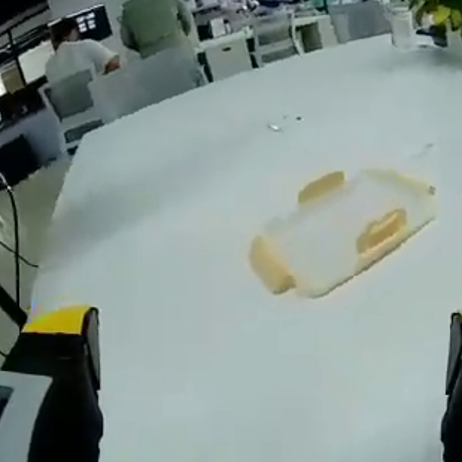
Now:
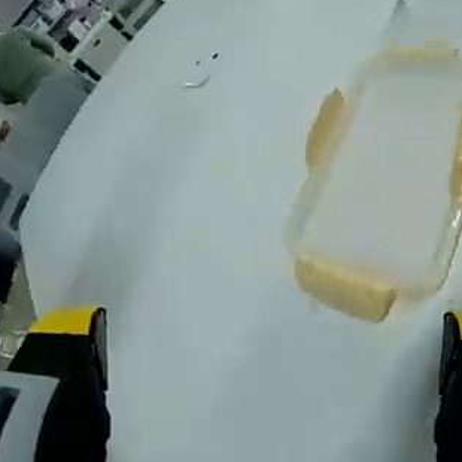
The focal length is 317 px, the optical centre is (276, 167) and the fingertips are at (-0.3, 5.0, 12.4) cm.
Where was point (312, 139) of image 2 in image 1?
[307, 189]
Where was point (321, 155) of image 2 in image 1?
[308, 201]
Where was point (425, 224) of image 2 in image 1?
[330, 258]
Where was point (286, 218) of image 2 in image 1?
[267, 221]
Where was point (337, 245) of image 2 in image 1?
[282, 247]
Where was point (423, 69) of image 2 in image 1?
[405, 189]
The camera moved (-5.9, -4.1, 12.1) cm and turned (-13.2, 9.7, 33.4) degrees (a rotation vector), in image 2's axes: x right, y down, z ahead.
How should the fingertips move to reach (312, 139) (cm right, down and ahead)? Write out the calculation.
In image 1: (307, 189)
Lens distortion: small
Corrected for the turn = (307, 189) rotated by (13.2, -9.7, -33.4) degrees = (242, 114)
Parallax in x = 242 - 312 = -70 px
Pixels from centre = 242 - 276 = -34 px
Depth = (focal length * move right - pixels from centre * move ahead) / parallax = (317 * (-5.9) - (-34) * 12.1) / (-70) = (-1870.3 - (-411.4)) / (-70) = -1458.9 / (-70) = 20.8 cm
Right of the camera = (x - centre x) * depth / focal length = (312 - 276) * 20.8 / 317 = 2.4 cm
Down from the camera = (y - centre y) * depth / focal length = (139 - 167) * 20.8 / 317 = -1.8 cm
From the fingertips = (right, down, depth) - fingertips = (2.4, -1.8, 20.8) - (-0.3, 5.0, 12.4) = (2.7, -6.8, 8.4) cm
If I closed now, would that point be between the fingertips? no
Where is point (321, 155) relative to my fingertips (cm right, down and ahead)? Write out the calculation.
In image 1: (308, 201)
Lens distortion: small
Corrected for the turn = (308, 201) rotated by (13.2, -9.7, -33.4) degrees = (250, 124)
Parallax in x = 250 - 321 = -71 px
Pixels from centre = 250 - 276 = -26 px
Depth = (focal length * move right - pixels from centre * move ahead) / parallax = (317 * (-5.9) - (-26) * 12.1) / (-71) = (-1870.3 - (-314.6)) / (-71) = -1555.7 / (-71) = 21.9 cm
Right of the camera = (x - centre x) * depth / focal length = (321 - 276) * 21.9 / 317 = 3.1 cm
Down from the camera = (y - centre y) * depth / focal length = (155 - 167) * 21.9 / 317 = -0.8 cm
From the fingertips = (right, down, depth) - fingertips = (3.1, -0.8, 21.9) - (-0.3, 5.0, 12.4) = (3.4, -5.8, 9.5) cm
If I closed now, would that point be between the fingertips? no
